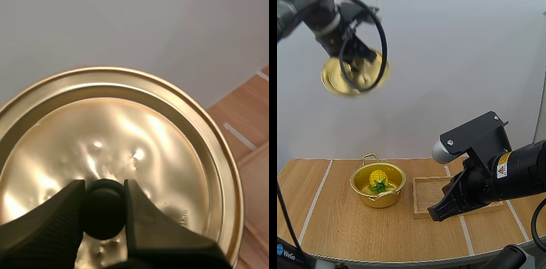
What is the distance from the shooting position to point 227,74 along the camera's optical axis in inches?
17.03

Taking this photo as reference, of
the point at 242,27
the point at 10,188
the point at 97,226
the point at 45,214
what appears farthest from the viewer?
the point at 242,27

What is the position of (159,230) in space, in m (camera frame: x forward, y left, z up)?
(0.068, -0.008, -0.030)

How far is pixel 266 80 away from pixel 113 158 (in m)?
0.58

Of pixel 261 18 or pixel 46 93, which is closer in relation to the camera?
pixel 46 93

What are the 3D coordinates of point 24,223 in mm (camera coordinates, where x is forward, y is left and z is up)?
(73, 38, -31)

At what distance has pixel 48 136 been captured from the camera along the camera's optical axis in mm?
150

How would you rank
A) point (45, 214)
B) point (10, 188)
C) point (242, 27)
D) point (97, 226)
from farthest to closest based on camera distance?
point (242, 27), point (10, 188), point (97, 226), point (45, 214)

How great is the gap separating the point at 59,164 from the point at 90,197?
0.05 metres

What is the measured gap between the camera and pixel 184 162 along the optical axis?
15.3 centimetres

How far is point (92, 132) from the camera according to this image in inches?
5.98

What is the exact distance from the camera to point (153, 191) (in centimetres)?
14.6

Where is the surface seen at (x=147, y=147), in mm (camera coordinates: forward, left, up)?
(153, -9, -9)

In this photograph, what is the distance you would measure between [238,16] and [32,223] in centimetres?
39.8

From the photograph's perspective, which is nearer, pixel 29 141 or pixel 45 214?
pixel 45 214

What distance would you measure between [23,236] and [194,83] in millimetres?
384

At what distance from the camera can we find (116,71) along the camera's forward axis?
0.15m

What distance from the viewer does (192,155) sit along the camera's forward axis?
0.504 ft

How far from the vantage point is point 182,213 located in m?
0.14

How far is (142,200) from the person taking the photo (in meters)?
0.09

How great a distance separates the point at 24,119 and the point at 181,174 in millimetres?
114

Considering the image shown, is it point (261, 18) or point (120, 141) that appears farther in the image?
point (261, 18)

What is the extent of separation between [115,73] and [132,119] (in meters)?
0.03
